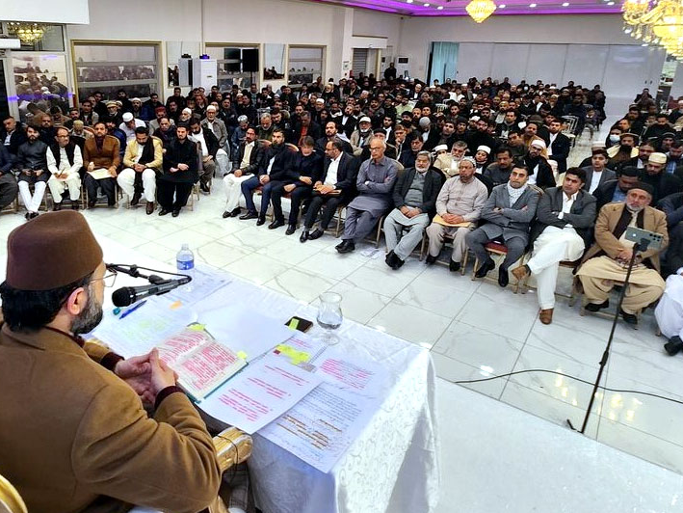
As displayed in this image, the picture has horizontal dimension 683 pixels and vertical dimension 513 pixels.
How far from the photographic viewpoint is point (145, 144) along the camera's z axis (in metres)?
6.45

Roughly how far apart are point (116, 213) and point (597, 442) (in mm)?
5638

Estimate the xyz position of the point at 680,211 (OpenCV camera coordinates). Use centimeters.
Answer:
(296, -39, 460)

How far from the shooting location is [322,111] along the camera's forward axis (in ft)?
31.6

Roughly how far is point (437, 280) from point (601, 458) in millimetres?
2504

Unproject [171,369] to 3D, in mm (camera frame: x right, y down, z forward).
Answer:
(-517, 344, 1528)

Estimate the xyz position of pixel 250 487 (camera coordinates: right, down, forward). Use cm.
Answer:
(-28, 72, 157)

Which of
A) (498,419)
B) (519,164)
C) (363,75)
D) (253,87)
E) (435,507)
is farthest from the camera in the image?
(363,75)

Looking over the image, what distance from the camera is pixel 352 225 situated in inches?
215

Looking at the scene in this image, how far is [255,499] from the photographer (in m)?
1.56

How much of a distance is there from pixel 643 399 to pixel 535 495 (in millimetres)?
1421

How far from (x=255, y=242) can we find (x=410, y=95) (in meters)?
10.7

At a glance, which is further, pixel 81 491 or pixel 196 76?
pixel 196 76

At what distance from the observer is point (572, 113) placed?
13.2 meters

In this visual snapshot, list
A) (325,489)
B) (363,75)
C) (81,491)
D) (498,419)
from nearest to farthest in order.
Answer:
1. (81,491)
2. (325,489)
3. (498,419)
4. (363,75)

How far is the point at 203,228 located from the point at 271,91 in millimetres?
7291

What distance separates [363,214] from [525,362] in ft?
7.81

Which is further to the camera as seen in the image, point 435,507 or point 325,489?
point 435,507

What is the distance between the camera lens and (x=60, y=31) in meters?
8.30

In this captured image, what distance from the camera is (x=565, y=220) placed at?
463 cm

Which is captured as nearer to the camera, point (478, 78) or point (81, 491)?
point (81, 491)

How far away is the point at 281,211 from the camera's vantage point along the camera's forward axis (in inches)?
239

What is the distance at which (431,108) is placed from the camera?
35.2 ft
